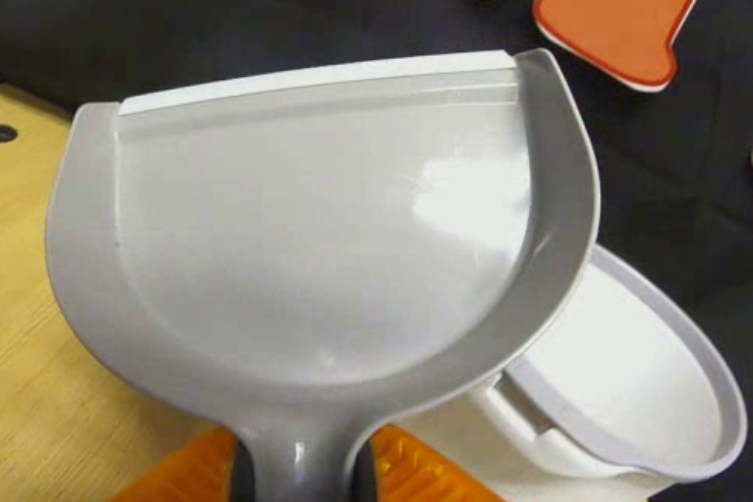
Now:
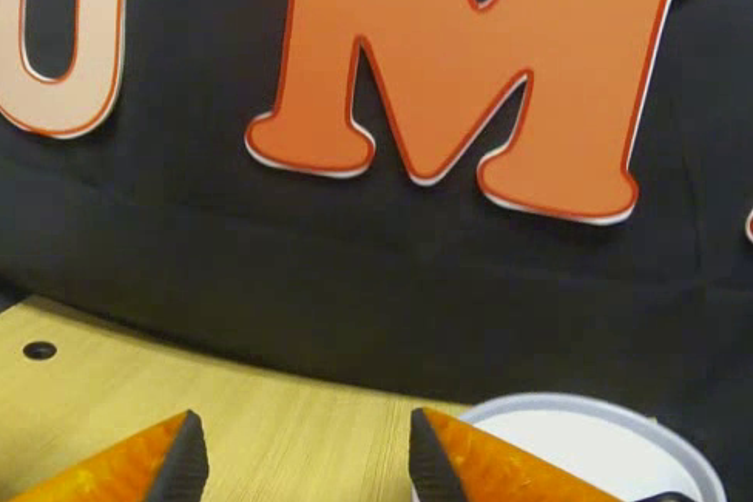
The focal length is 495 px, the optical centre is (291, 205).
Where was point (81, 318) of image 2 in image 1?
[48, 109]
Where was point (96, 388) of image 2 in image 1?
[50, 177]
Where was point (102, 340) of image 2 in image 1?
[63, 132]
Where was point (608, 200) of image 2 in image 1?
[647, 67]
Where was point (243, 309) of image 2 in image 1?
hidden
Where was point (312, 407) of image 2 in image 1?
hidden
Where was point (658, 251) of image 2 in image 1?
[672, 143]
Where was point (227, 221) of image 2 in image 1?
[261, 3]
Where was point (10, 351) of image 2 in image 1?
out of view
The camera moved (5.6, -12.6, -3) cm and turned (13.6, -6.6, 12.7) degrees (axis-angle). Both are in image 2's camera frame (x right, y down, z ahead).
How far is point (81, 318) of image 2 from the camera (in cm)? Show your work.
In image 1: (48, 109)
Lens distortion: too large to triangulate
Estimated depth ≈ 71.3 cm
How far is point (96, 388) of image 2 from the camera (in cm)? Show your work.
In image 1: (50, 177)
Lens distortion: too large to triangulate
Estimated depth ≈ 56.8 cm
